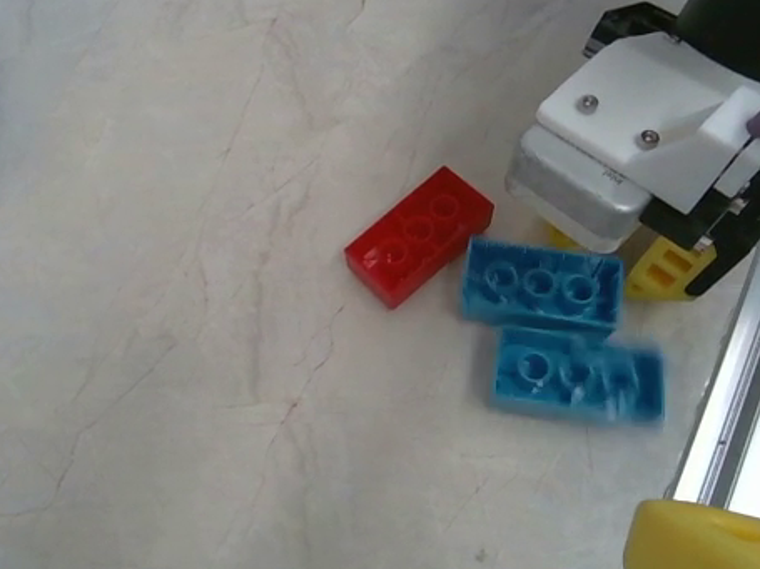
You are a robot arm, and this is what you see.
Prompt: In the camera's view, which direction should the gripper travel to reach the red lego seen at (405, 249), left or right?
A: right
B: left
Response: A

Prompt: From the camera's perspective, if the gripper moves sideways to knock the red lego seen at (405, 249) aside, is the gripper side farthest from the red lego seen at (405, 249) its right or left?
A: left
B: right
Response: A

